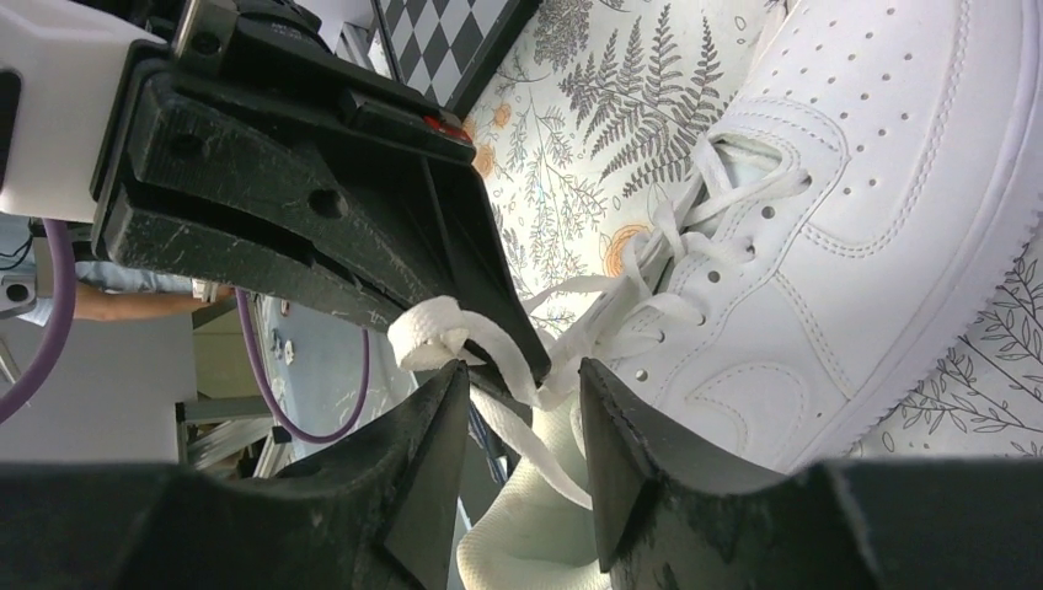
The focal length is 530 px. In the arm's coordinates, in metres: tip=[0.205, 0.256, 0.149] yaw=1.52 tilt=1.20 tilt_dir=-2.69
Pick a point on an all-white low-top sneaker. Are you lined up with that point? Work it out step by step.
All-white low-top sneaker: pixel (806, 283)
Going straight down, the gripper lands at: (628, 361)
Gap right in the image ≈ 0.045 m
Gap up in the image ≈ 0.024 m
Image right, in the arm's axes = (cos(yaw), sin(yaw)) = (cos(1.52), sin(1.52)) = (0.051, 0.999)
Image up, in the arm's axes = (-sin(yaw), cos(yaw)) = (-0.999, 0.051)
Move = gap right × image right + gap up × image up = 0.045 × (0.051, 0.999) + 0.024 × (-0.999, 0.051) = (-0.022, 0.046) m
New position = tip + move = (0.205, 0.256) + (-0.022, 0.046) = (0.183, 0.302) m
Length of the move = √((-0.022)² + 0.046²) = 0.051 m
Lined up (within 0.02 m)? 0.051 ≥ 0.02, so no
